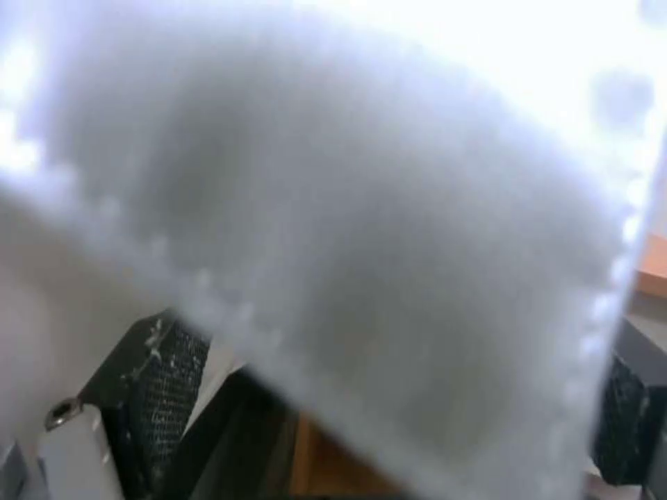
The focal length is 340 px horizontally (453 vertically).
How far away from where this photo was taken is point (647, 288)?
0.291 m
